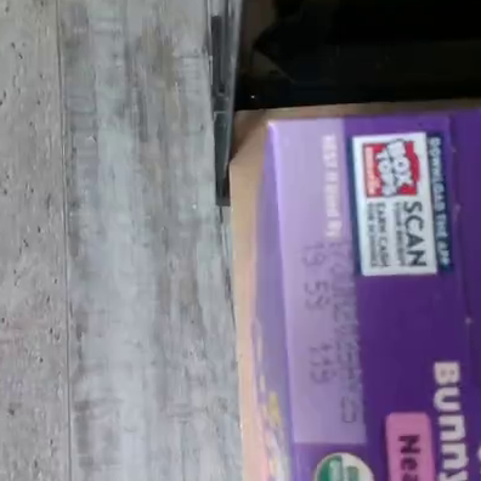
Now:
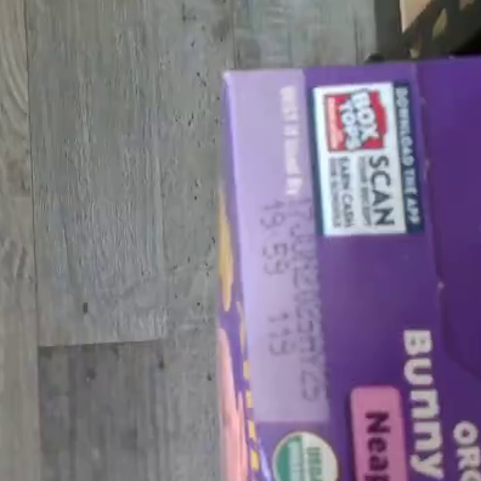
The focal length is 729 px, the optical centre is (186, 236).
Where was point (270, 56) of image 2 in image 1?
[101, 22]
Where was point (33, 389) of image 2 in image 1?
out of view
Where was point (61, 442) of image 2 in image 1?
out of view
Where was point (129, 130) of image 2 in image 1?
out of view
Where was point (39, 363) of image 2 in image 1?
out of view
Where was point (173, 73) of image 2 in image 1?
out of view
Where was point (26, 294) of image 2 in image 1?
out of view
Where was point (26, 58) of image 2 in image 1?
out of view
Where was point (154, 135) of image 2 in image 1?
out of view
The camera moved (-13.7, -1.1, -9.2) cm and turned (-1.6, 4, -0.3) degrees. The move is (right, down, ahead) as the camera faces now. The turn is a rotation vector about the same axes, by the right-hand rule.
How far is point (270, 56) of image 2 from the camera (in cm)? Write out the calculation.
In image 1: (101, 22)
Lens distortion: small
Corrected for the turn = (101, 22) rotated by (1.6, -4, 0.3) degrees = (49, -3)
Shift in x = 49 - 270 = -221 px
Pixels from centre = 49 - 186 = -137 px
Depth = (focal length * move right - pixels from centre * move ahead) / shift = (729 * (-13.7) - (-137) * (-9.2)) / (-221) = (-9987.3 - 1260.4) / (-221) = -11247.7 / (-221) = 50.9 cm
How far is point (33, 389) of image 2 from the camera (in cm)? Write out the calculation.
In image 1: out of view, so can't triangulate
Depth by eye ≈ 47.6 cm
